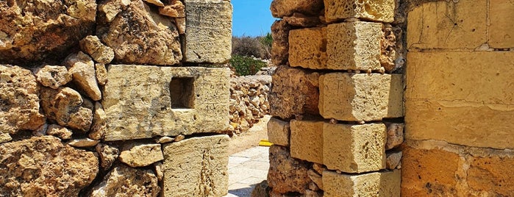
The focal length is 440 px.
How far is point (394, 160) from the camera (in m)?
3.994
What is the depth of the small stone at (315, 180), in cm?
408.6
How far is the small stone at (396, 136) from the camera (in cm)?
398.6
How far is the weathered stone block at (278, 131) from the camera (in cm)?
447.3
